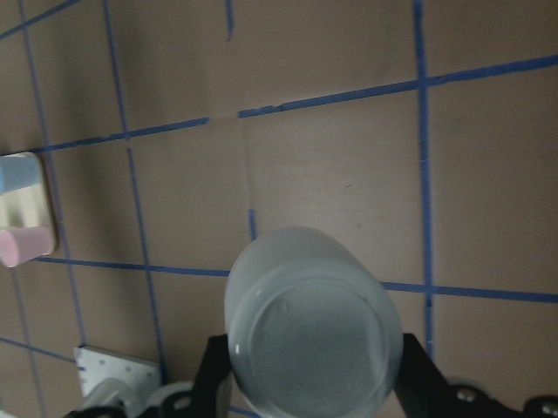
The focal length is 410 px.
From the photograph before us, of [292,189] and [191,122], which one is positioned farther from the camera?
[191,122]

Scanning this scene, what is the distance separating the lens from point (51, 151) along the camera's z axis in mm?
804

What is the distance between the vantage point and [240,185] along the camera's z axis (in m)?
0.593

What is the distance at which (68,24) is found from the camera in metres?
0.708

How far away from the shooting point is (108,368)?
839 millimetres

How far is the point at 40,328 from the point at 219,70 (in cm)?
79.0

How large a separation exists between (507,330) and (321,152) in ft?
0.977

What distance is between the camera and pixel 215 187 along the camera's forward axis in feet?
2.020

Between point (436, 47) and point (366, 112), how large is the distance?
0.099m

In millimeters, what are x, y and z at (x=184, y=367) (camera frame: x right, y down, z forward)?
(-174, 286, 733)

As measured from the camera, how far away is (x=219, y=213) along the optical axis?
24.54 inches

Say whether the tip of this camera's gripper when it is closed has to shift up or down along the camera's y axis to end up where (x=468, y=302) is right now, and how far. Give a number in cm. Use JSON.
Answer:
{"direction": "down", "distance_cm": 5.0}

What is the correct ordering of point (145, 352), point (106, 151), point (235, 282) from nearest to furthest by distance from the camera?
1. point (235, 282)
2. point (106, 151)
3. point (145, 352)

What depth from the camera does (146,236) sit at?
2.348 ft

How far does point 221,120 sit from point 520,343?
468 millimetres

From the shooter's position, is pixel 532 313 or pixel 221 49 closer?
pixel 532 313

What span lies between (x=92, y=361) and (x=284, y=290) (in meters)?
0.887

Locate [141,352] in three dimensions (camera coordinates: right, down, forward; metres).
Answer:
(-0.270, 0.279, 0.788)

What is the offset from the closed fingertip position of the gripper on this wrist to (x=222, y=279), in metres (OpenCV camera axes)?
(-0.104, 0.055, 0.486)

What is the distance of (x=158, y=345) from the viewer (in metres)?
0.758

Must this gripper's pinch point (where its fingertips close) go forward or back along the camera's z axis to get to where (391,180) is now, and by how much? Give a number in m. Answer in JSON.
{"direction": "forward", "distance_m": 0.321}

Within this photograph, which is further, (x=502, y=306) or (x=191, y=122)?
(x=191, y=122)

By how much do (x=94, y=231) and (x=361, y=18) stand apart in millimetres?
616

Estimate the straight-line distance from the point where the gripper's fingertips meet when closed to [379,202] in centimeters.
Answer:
35.8

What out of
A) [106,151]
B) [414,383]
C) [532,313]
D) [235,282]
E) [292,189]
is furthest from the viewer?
[106,151]

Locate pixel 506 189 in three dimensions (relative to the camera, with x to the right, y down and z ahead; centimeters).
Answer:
(23.6, -2.1, 42.3)

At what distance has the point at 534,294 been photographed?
431 mm
